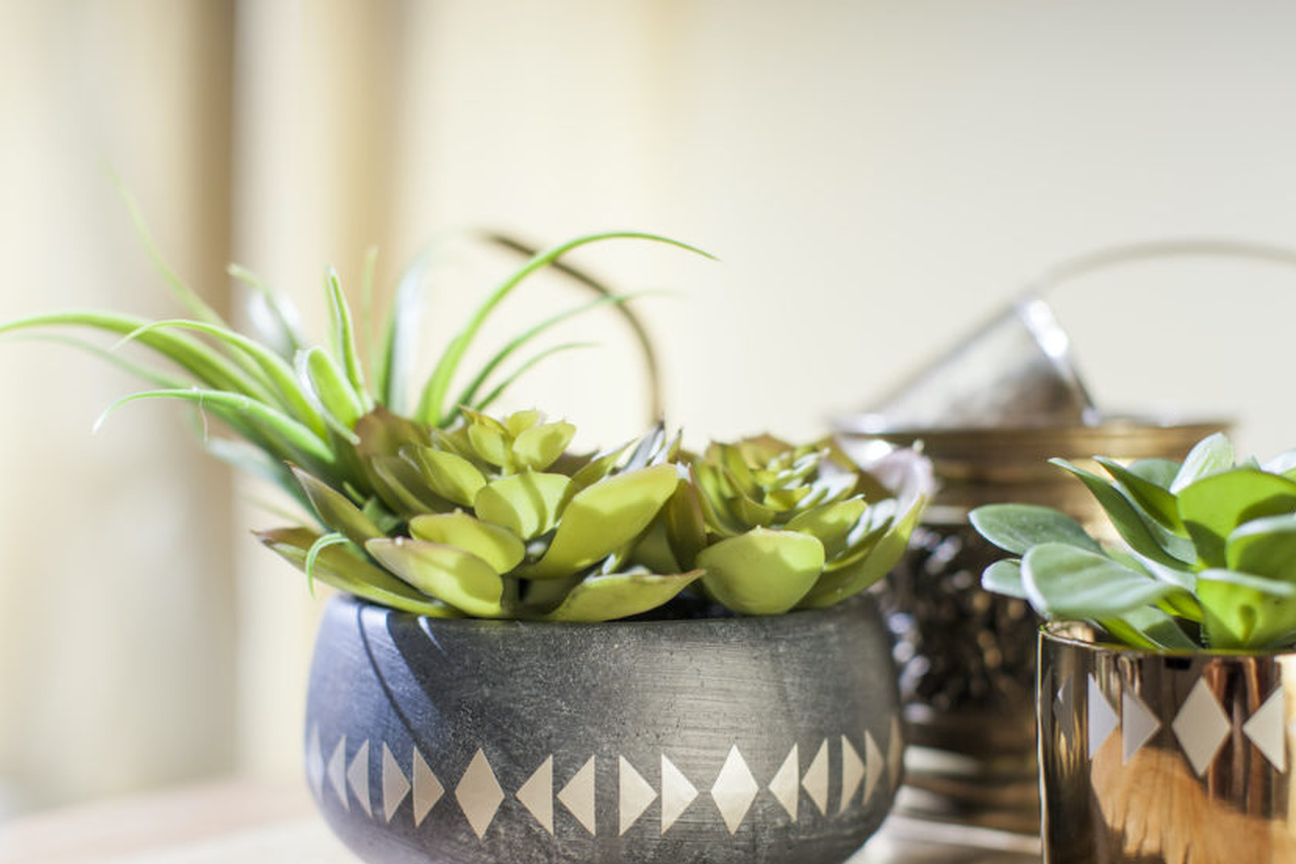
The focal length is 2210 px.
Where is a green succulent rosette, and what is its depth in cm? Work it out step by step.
Location: (790, 524)
Edges: (644, 546), (924, 505)
Size in the image = sqrt((924 - 644)^2 + (546 - 505)^2) = 283 px
Real size: about 7.8 cm
Depth = focal length * real size / size in the image = 2210 * 7.8 / 283 = 60.9 cm
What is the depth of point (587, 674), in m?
0.583
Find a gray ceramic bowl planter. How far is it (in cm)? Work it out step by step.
Location: (605, 750)
Edges: (307, 755), (898, 750)
Size in the image = sqrt((898 - 307)^2 + (755 - 750)^2) = 591 px
Real size: about 15.9 cm
Depth = focal length * real size / size in the image = 2210 * 15.9 / 591 = 59.5 cm
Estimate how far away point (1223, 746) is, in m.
0.561
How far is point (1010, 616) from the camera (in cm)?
70.2
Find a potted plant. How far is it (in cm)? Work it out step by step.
Location: (554, 617)
Edges: (17, 322), (874, 825)
Size in the image = sqrt((874 - 17)^2 + (825 - 322)^2) = 994 px
Real size: about 26.9 cm
Depth = focal length * real size / size in the image = 2210 * 26.9 / 994 = 59.8 cm
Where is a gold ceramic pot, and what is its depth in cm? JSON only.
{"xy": [1232, 796], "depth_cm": 56.1}
